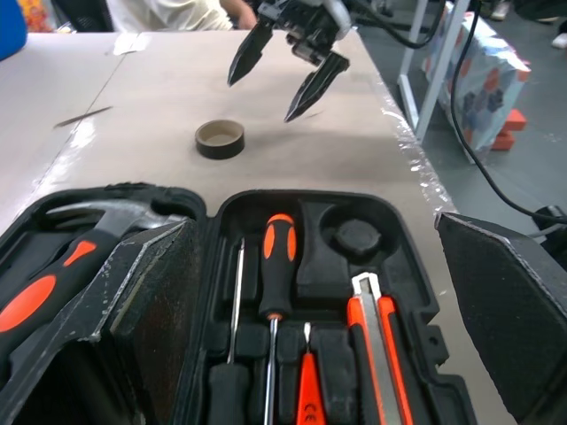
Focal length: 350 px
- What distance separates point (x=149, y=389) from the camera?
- Somewhere near 61 mm.
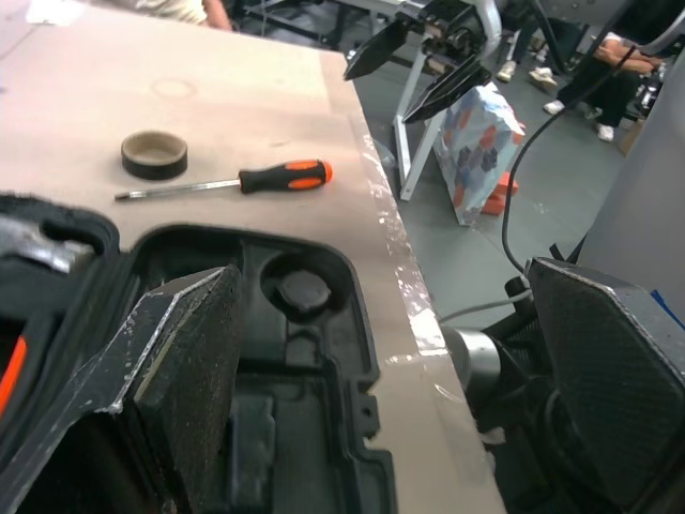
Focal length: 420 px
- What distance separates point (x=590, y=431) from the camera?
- Somewhere near 76 mm.
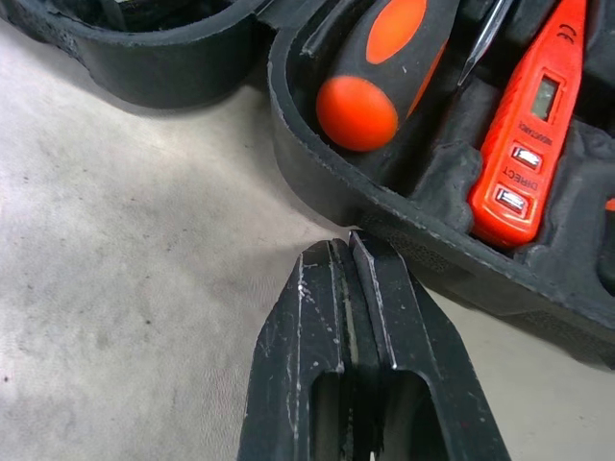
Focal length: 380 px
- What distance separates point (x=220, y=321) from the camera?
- Somewhere near 94 mm.
